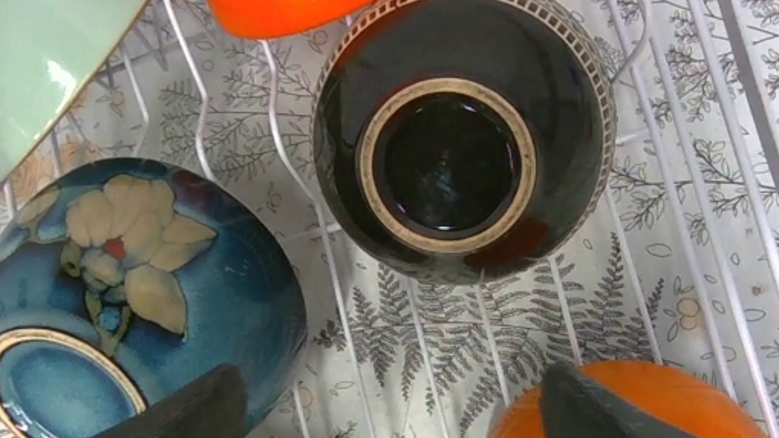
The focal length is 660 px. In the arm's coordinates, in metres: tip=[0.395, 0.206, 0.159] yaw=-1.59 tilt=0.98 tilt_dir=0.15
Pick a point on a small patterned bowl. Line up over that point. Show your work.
Small patterned bowl: pixel (138, 291)
Spot straight below the gripper: (481, 364)
Gap right in the image ≈ -0.091 m
Gap up in the image ≈ 0.025 m
Image right, in the arm's axes = (cos(yaw), sin(yaw)) = (cos(-1.59), sin(-1.59)) = (-0.019, -1.000)
Image up, in the arm's axes = (-sin(yaw), cos(yaw)) = (1.000, -0.019)
Move = gap right × image right + gap up × image up = -0.091 × (-0.019, -1.000) + 0.025 × (1.000, -0.019) = (0.027, 0.091) m
New position = tip + move = (0.395, 0.206) + (0.027, 0.091) = (0.422, 0.297) m
Distance to move = √(0.027² + 0.091²) = 0.095 m
Lined up already (within 0.02 m)? 0.095 ≥ 0.02, so no
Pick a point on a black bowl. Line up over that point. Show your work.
Black bowl: pixel (462, 123)
Spot straight below the gripper: (481, 364)
Gap right in the image ≈ 0.011 m, ignoring height (the point only appears left of the landing spot because of the viewpoint)
Gap up in the image ≈ 0.071 m
Image right, in the arm's axes = (cos(yaw), sin(yaw)) = (cos(-1.59), sin(-1.59)) = (-0.019, -1.000)
Image up, in the arm's axes = (-sin(yaw), cos(yaw)) = (1.000, -0.019)
Move = gap right × image right + gap up × image up = 0.011 × (-0.019, -1.000) + 0.071 × (1.000, -0.019) = (0.071, -0.012) m
New position = tip + move = (0.395, 0.206) + (0.071, -0.012) = (0.466, 0.194) m
Distance to move = √(0.071² + (-0.012)²) = 0.072 m
Lined up already (within 0.02 m)? 0.072 ≥ 0.02, so no
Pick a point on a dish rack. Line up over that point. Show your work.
Dish rack: pixel (706, 233)
Spot straight below the gripper: (481, 364)
Gap right in the image ≈ 0.096 m
Gap up in the image ≈ 0.054 m
Image right, in the arm's axes = (cos(yaw), sin(yaw)) = (cos(-1.59), sin(-1.59)) = (-0.019, -1.000)
Image up, in the arm's axes = (-sin(yaw), cos(yaw)) = (1.000, -0.019)
Move = gap right × image right + gap up × image up = 0.096 × (-0.019, -1.000) + 0.054 × (1.000, -0.019) = (0.052, -0.097) m
New position = tip + move = (0.395, 0.206) + (0.052, -0.097) = (0.447, 0.109) m
Distance to move = √(0.052² + (-0.097)²) = 0.110 m
Lined up already (within 0.02 m)? 0.110 ≥ 0.02, so no
